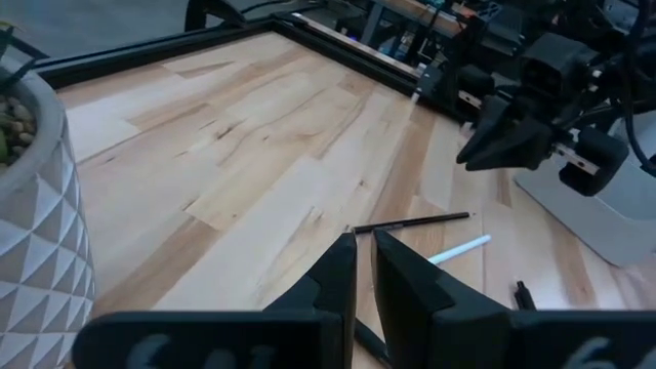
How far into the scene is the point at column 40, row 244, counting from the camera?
The depth is 11 centimetres.
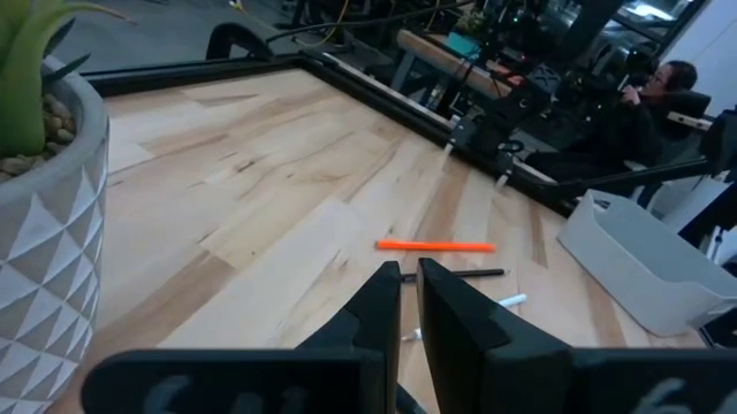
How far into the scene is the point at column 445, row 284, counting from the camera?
The depth is 9 centimetres.
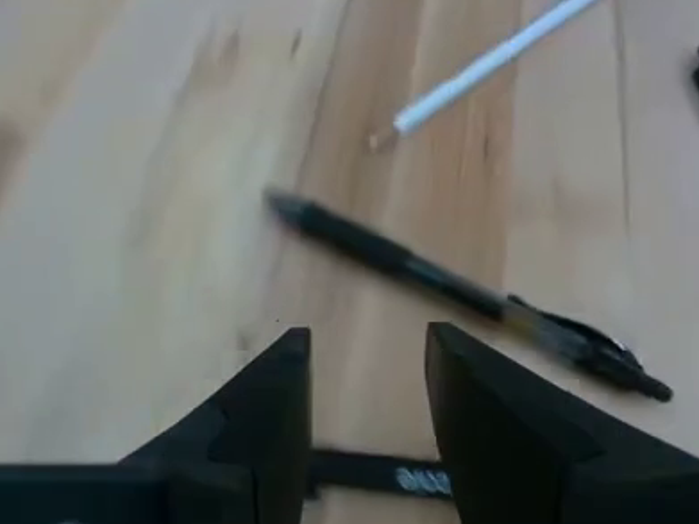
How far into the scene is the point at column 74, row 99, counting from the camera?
The depth is 22 centimetres.
